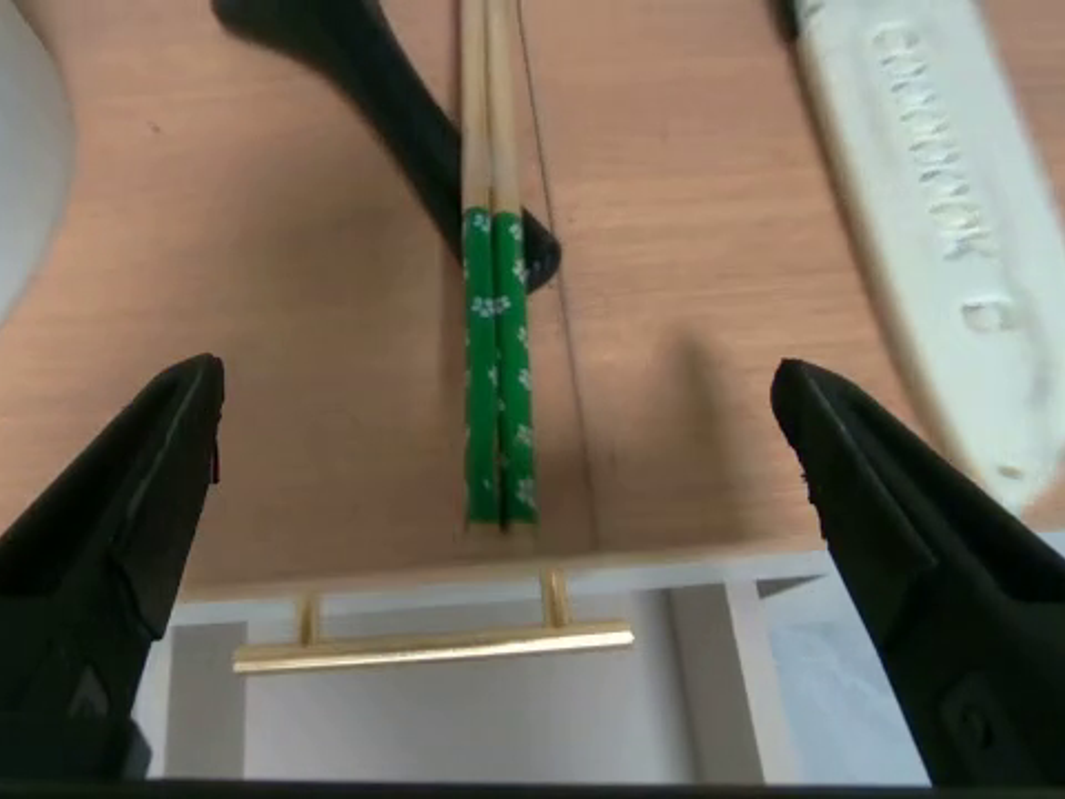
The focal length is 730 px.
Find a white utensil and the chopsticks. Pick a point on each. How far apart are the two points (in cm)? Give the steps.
White utensil: pixel (955, 245), depth: about 16.5 cm
Chopsticks: pixel (493, 265), depth: about 17.0 cm
Difference in the image plane: about 10.6 cm
Depth difference = 17.0 - 16.5 = 0.5 cm
Total distance = sqrt(difference in the image plane^2 + depth difference^2) = sqrt(10.6^2 + 0.5^2) = 10.6 cm
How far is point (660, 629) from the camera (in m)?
0.524
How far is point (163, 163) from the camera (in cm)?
19.7
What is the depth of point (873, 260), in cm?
16.9
